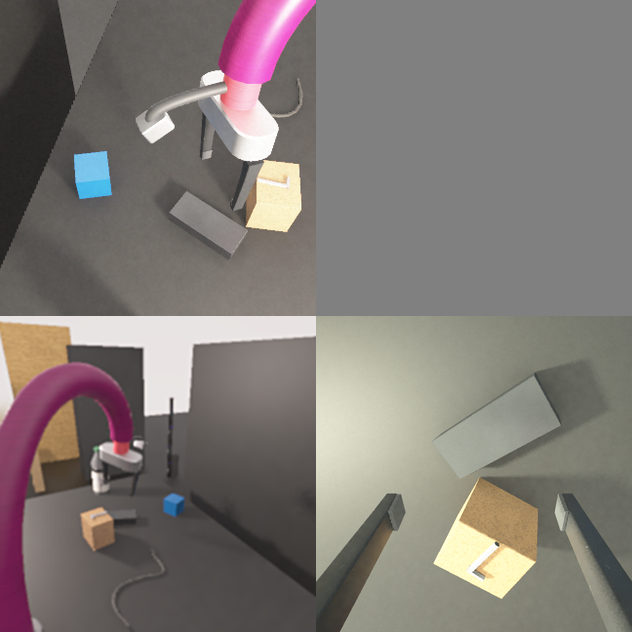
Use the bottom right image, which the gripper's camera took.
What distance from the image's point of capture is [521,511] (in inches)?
10.68

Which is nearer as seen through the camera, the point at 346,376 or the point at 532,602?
the point at 346,376

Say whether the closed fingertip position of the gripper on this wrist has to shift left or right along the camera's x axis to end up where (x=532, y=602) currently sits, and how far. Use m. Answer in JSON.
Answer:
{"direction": "right", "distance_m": 0.086}

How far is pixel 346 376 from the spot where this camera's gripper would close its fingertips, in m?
0.226

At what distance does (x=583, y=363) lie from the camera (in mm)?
212

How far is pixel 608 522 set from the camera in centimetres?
27.6

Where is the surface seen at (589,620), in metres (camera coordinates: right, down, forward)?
(0.174, 0.218, 0.356)

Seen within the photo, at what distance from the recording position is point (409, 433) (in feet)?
0.944

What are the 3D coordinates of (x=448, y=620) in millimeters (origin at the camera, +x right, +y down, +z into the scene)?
(-45, 259, 441)

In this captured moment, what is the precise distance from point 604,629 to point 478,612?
0.197 metres

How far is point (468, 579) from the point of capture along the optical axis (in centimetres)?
25.1

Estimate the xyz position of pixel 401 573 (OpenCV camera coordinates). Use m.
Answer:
(-0.117, 0.163, 0.411)

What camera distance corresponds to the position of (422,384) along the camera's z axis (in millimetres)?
257

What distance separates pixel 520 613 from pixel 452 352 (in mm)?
381

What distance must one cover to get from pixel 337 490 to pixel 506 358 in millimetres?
288

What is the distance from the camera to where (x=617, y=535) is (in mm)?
281

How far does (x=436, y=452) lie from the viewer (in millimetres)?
290

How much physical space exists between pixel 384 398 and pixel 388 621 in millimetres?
430

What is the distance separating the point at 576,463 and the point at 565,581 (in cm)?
18.0

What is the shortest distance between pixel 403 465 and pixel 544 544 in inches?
8.04

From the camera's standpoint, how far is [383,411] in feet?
0.928
